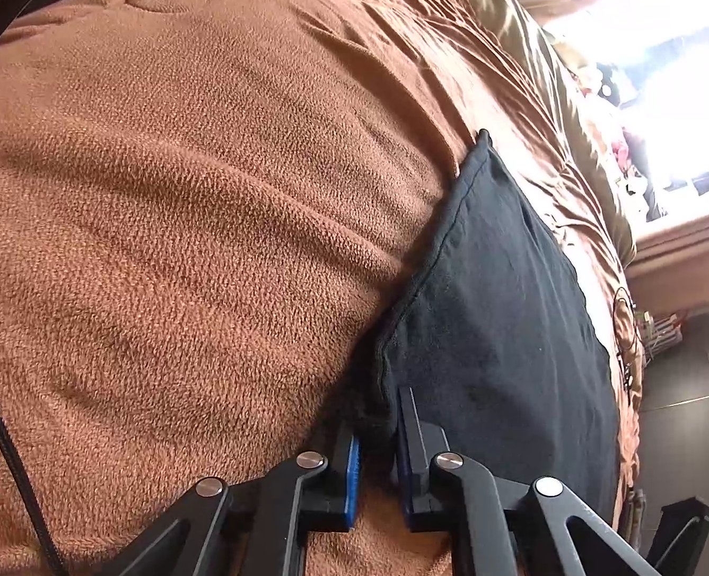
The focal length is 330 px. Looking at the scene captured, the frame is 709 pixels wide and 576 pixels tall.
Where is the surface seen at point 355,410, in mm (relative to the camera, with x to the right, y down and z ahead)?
(0, 39, 100)

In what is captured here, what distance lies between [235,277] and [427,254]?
87mm

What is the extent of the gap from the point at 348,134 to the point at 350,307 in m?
0.094

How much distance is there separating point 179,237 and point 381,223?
3.61 inches

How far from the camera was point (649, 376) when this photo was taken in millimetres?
1270

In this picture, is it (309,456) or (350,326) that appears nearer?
(309,456)

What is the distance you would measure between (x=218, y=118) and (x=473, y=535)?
153 millimetres

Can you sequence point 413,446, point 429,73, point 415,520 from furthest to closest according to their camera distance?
1. point 429,73
2. point 413,446
3. point 415,520

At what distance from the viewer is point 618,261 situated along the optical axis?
86.8cm

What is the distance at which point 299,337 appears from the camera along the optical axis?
101 mm

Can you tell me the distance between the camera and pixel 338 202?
0.450 feet

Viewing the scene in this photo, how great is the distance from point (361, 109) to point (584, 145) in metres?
1.089

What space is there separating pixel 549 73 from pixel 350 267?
3.477ft

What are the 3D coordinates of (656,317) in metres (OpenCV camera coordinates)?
(1.795, 0.136, 1.323)

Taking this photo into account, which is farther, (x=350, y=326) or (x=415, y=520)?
(x=350, y=326)

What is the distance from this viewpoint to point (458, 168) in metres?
0.216

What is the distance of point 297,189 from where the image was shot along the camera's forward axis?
0.408ft

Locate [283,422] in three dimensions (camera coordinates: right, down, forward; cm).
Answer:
(-2.1, 3.9, 8.9)

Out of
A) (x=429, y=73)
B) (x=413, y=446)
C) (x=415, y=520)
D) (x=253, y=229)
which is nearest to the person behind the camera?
(x=415, y=520)

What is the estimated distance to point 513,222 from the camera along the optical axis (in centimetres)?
24.2

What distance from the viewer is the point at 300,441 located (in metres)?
0.090

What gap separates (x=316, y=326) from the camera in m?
0.107

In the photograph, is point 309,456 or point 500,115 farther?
point 500,115
